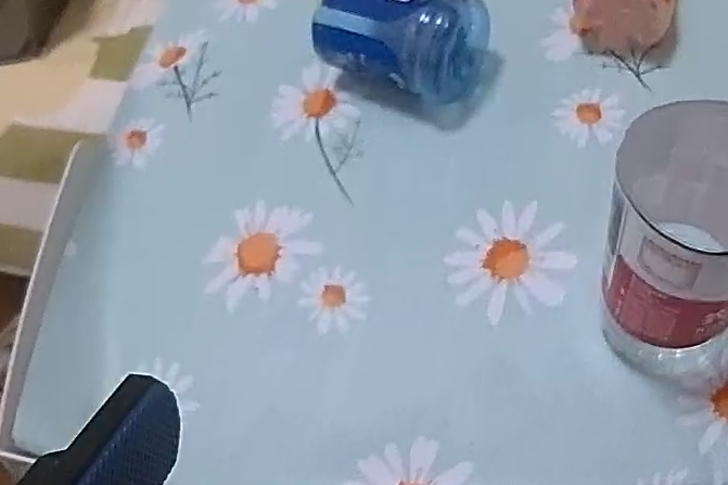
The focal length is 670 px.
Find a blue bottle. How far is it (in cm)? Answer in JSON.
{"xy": [380, 25], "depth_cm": 35.5}
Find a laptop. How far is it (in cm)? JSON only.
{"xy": [12, 15], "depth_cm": 79.2}
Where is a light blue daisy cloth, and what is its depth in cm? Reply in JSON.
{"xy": [361, 294], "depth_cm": 33.2}
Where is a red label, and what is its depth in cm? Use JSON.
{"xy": [663, 318], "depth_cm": 24.3}
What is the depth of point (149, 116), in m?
0.41
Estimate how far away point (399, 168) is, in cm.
37.1
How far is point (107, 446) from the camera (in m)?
0.08
